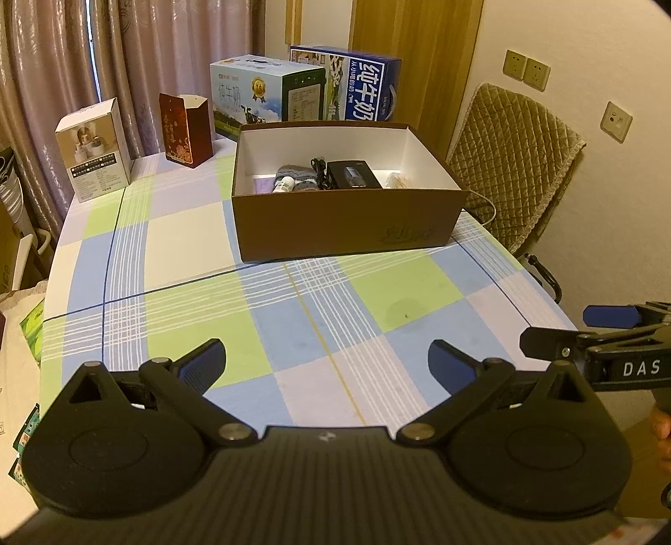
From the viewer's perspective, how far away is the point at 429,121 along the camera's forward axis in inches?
38.68

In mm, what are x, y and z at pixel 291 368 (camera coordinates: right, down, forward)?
(-42, 118, 347)

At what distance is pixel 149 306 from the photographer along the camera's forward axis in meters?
0.388

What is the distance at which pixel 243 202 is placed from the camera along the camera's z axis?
1.231 feet

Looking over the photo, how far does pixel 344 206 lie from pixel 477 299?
9.59 inches

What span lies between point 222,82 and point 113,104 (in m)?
0.264

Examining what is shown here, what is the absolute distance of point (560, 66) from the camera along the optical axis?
0.577 metres

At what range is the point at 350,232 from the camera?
44.5cm

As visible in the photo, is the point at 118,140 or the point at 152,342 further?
the point at 118,140

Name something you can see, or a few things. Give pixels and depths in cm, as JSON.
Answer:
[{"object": "box", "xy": [348, 222], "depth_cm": 43.1}]

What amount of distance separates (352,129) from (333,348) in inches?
16.58

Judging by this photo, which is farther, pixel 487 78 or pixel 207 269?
pixel 487 78

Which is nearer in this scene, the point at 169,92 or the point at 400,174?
the point at 400,174

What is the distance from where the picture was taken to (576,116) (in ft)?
1.982

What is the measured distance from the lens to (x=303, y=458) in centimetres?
5.2

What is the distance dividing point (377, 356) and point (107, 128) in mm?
632

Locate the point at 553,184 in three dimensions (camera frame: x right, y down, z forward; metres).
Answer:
(0.644, -0.235, 0.700)

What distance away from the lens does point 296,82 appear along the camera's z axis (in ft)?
1.774
